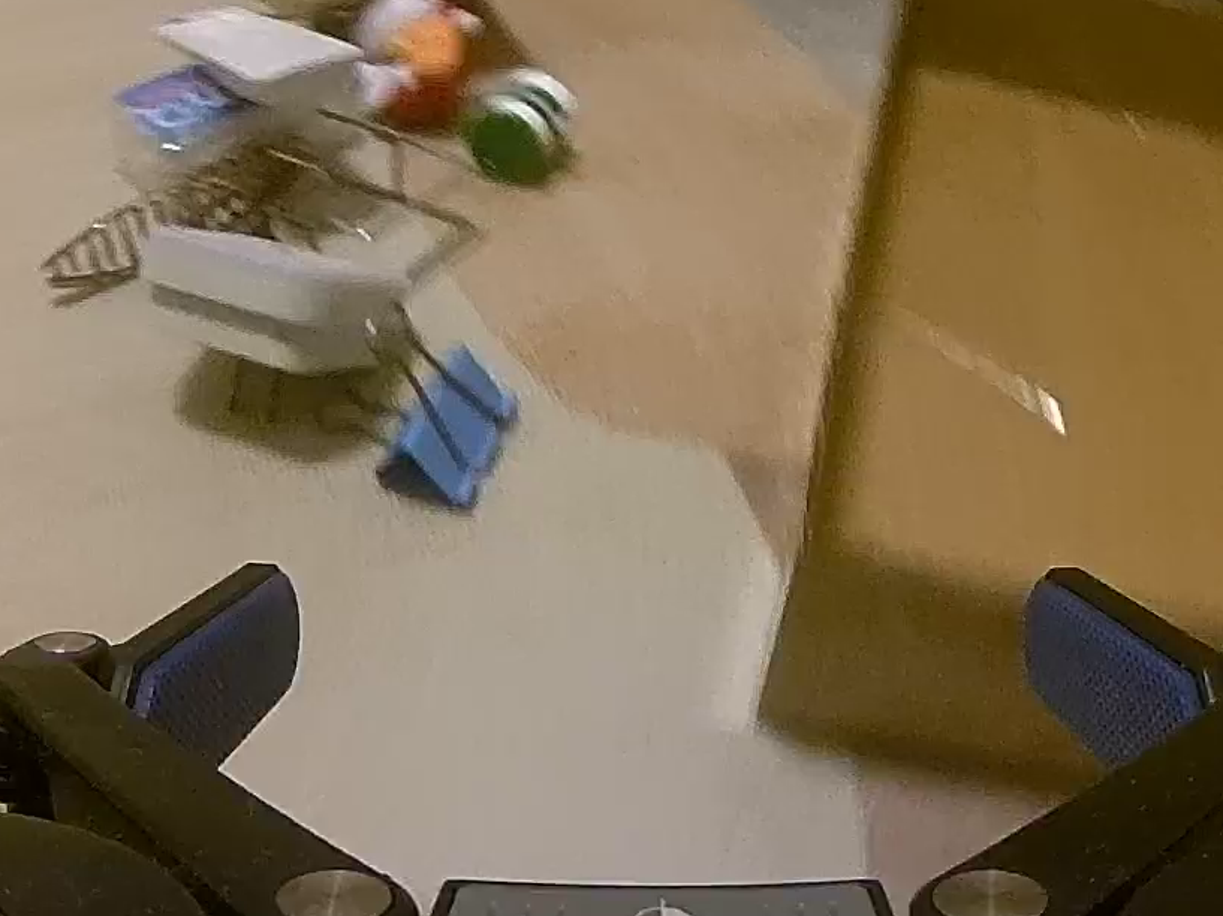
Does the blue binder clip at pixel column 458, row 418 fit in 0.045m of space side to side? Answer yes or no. Yes
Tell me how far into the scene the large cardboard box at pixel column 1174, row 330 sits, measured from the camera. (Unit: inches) 14.2in
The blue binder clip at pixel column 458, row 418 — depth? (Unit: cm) 30.2cm
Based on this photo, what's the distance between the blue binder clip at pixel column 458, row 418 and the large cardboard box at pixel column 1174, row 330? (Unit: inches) 9.5in
